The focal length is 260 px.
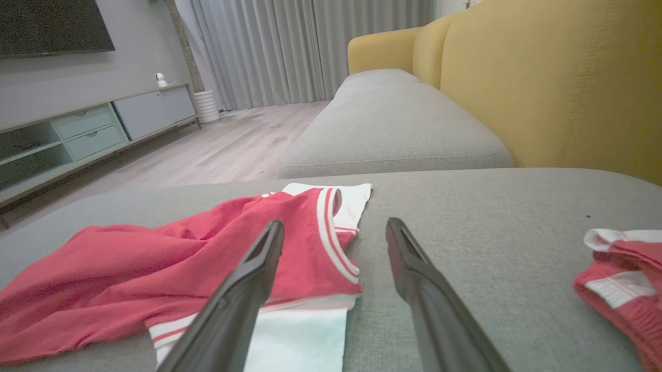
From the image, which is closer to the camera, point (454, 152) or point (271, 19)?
point (454, 152)

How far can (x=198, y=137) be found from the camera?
2518 millimetres

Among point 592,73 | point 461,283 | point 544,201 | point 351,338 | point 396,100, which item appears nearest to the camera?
point 351,338

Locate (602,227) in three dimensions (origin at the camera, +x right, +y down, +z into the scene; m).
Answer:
(0.265, 0.020, 0.237)

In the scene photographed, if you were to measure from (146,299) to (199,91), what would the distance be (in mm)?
3519

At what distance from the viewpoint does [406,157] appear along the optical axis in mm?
555

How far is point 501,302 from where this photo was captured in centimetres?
18.2

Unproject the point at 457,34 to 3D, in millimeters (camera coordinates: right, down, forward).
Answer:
(532, -724, 1045)

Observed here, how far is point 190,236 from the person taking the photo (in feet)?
0.908

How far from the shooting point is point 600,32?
36.5 centimetres

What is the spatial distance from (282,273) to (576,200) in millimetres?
335

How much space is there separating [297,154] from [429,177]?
1.172ft

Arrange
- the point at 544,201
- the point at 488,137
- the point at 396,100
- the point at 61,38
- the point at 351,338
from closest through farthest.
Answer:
the point at 351,338, the point at 544,201, the point at 488,137, the point at 396,100, the point at 61,38

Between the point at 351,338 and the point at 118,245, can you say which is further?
the point at 118,245

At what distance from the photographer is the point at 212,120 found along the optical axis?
10.214ft

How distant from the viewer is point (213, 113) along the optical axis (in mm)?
3100

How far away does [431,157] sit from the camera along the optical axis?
21.42 inches

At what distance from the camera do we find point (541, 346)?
0.505ft

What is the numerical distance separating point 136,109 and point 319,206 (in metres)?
2.600

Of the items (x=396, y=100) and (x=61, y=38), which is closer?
(x=396, y=100)

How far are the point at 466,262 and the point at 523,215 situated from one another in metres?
0.107

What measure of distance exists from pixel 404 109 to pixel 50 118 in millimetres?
2117

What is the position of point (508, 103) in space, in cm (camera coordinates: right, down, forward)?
(43.4, -25.3, 61.1)
